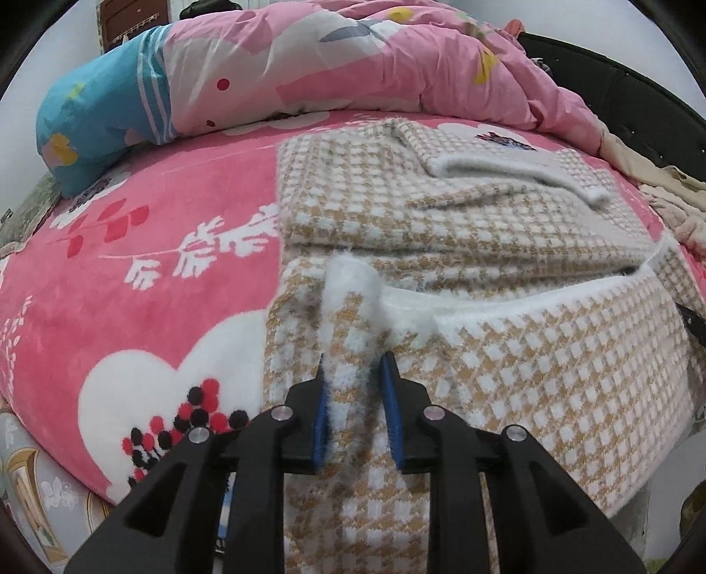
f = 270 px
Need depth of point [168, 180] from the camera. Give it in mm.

I'd say 272 mm.

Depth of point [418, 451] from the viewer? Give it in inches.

Estimated at 2.6 in.

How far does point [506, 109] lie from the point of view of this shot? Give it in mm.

Approximately 374 mm.

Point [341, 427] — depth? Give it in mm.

Roughly 90 mm from the viewpoint.

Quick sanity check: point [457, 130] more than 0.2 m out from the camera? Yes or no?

yes

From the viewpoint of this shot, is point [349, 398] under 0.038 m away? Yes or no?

no

